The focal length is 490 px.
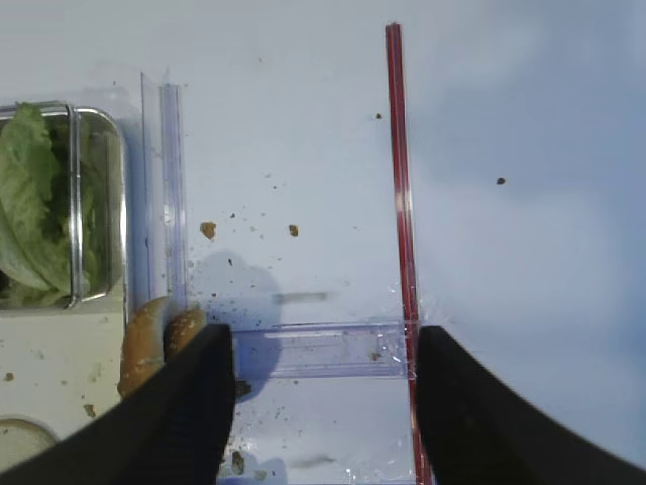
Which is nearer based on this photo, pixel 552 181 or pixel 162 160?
pixel 552 181

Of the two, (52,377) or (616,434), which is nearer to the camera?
(616,434)

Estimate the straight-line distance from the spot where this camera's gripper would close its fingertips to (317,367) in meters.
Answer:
0.236

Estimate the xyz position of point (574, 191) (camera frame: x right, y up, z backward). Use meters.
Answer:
(0.168, 0.024, -0.335)

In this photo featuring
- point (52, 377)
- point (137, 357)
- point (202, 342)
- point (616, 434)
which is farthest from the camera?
point (52, 377)

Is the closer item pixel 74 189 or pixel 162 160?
pixel 74 189

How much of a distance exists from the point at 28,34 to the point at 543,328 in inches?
17.19

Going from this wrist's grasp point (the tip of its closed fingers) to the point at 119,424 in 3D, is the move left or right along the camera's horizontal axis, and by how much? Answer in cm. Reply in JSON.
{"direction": "left", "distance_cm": 3.2}

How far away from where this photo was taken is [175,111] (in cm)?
36.9

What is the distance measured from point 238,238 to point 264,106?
0.099m

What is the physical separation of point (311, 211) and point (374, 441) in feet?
0.538

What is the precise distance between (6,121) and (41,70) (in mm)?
73

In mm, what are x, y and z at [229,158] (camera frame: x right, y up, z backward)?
(-71, 51, -362)

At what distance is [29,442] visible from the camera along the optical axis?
1.165 ft

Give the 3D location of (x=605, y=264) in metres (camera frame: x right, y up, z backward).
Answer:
(0.185, -0.025, -0.330)

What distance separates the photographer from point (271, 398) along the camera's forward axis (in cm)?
34.8

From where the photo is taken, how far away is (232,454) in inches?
13.72

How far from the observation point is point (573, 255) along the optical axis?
33.2 centimetres

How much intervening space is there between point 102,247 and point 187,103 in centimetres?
12.1

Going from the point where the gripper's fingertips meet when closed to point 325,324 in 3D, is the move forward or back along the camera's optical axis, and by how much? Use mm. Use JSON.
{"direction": "forward", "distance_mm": 228}

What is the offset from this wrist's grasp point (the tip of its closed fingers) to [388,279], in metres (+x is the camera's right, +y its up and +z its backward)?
(0.044, -0.004, -0.225)

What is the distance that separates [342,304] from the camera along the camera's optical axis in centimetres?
34.7

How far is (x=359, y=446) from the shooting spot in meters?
0.339

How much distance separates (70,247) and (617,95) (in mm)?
381

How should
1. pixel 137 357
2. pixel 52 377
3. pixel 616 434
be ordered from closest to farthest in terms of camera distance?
pixel 137 357
pixel 616 434
pixel 52 377

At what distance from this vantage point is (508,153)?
342mm

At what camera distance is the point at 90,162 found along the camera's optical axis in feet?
1.139
